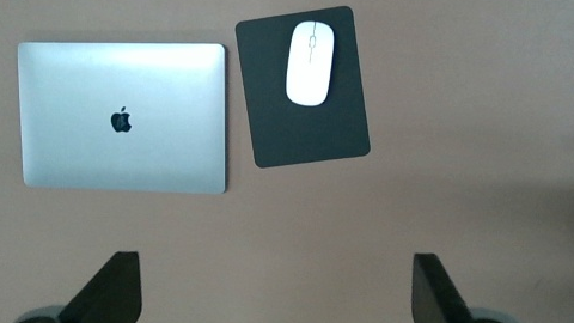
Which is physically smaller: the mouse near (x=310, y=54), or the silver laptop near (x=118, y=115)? mouse
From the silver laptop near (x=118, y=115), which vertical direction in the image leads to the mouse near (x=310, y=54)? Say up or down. up
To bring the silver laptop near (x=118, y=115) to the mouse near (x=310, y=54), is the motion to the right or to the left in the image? right
